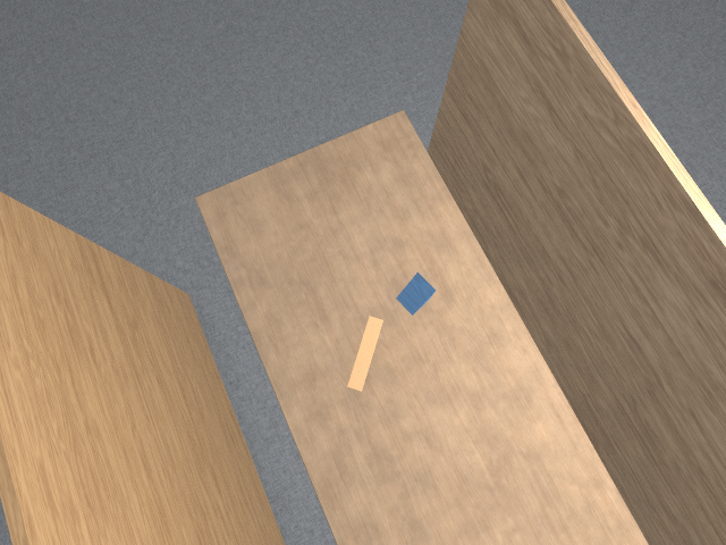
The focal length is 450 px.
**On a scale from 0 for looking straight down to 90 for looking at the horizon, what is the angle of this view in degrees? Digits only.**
14

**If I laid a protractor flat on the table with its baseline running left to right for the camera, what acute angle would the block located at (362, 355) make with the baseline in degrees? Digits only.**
73

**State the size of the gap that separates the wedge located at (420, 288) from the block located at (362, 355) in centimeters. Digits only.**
7

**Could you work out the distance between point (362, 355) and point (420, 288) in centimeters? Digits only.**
20

